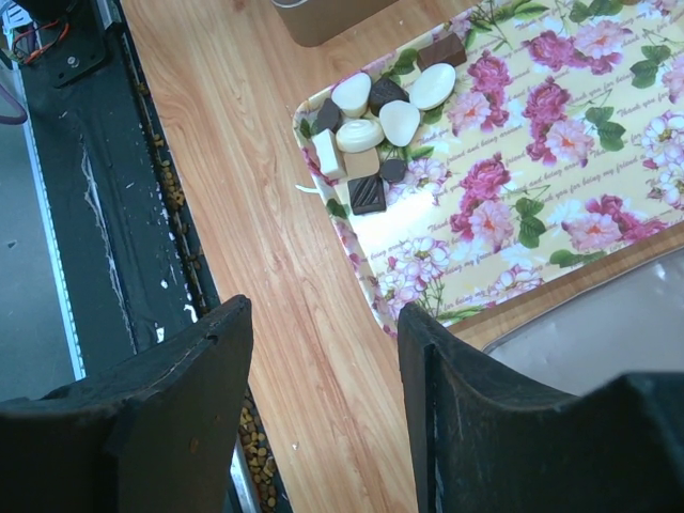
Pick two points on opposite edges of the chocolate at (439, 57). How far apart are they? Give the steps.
Physical size ≈ 3.8 cm
Opposite edges: (419, 69), (463, 44)
Apparent size = √((463 − 419)² + (69 − 44)²) = 51 px
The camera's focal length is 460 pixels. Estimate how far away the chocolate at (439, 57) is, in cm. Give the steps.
Distance = focal length × physical size / apparent size = 460 × 3.8 / 51 = 34.3 cm
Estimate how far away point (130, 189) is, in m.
0.43
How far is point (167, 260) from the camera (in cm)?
40.5
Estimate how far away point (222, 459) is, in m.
0.11
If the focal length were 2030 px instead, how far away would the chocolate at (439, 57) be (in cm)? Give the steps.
Distance = focal length × physical size / apparent size = 2030 × 3.8 / 51 = 151.3 cm
